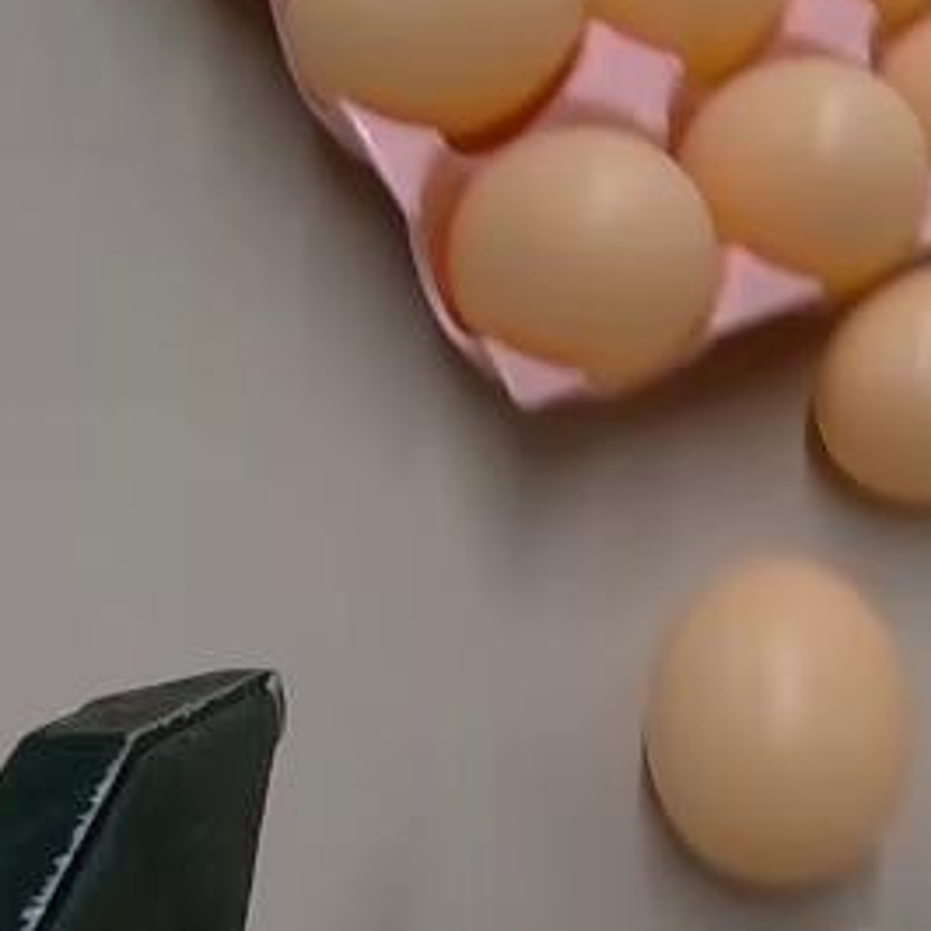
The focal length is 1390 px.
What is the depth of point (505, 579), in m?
0.218
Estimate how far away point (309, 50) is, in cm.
21.5
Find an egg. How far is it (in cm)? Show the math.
Location: (778, 733)
Edges: (780, 558), (780, 887)
Size in the image = 887 - 558 = 329 px
Physical size ≈ 4.7 cm
Distance from the camera = focal length × physical size / size in the image = 1390 × 4.7 / 329 = 19.9 cm
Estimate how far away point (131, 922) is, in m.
0.071
